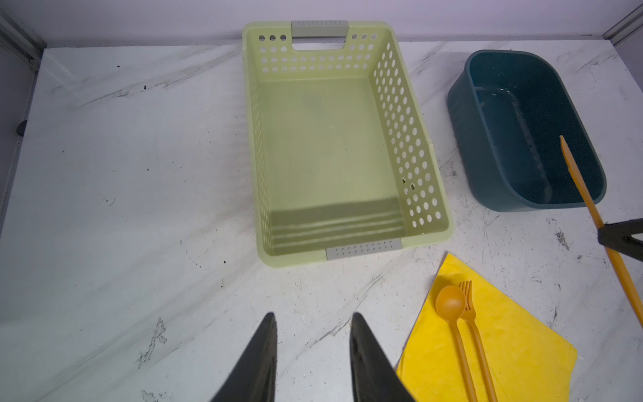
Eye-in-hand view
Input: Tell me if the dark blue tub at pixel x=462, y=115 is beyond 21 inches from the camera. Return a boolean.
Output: False
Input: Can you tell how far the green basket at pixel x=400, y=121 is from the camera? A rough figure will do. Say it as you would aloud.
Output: Twelve inches.
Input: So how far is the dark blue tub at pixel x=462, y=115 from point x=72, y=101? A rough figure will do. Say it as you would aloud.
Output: Twenty-three inches.
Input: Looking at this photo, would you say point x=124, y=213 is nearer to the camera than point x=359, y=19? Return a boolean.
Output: True
